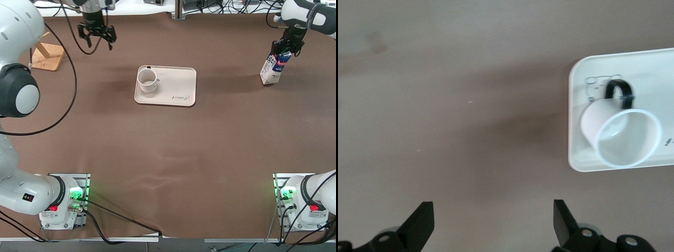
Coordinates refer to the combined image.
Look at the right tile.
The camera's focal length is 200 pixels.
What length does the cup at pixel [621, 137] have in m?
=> approx. 0.119 meters
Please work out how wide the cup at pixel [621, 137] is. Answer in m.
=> approx. 0.082 meters
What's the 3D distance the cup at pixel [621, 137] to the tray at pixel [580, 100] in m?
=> approx. 0.114 meters
